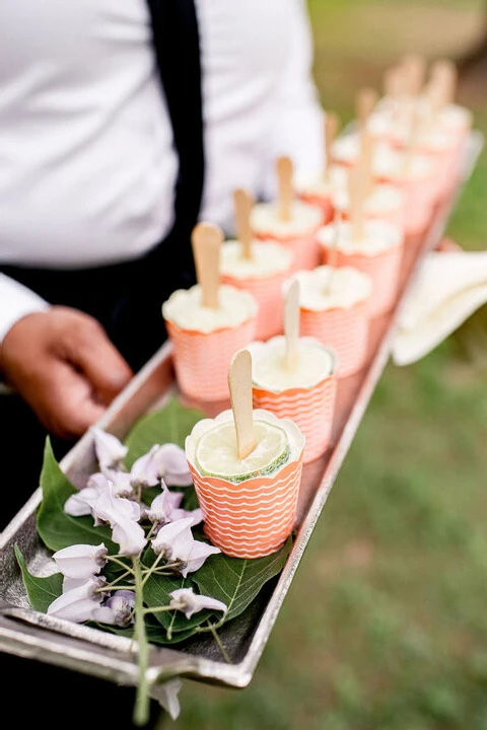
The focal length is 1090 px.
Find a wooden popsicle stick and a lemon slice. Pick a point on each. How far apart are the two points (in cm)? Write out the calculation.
Wooden popsicle stick: pixel (241, 402), depth ≈ 53.4 cm
Lemon slice: pixel (227, 456), depth ≈ 55.7 cm
Difference in the image plane ≈ 3.0 cm
Depth difference = 55.7 - 53.4 = 2.3 cm
Total distance = sqrt(difference in the image plane^2 + depth difference^2) = sqrt(3.0^2 + 2.3^2) = 3.8 cm
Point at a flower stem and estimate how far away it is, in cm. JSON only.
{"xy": [142, 653], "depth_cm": 46.4}
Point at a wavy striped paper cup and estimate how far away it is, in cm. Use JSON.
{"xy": [249, 501], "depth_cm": 54.4}
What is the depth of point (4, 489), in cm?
71.4
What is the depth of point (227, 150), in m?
0.793
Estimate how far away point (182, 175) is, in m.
0.740
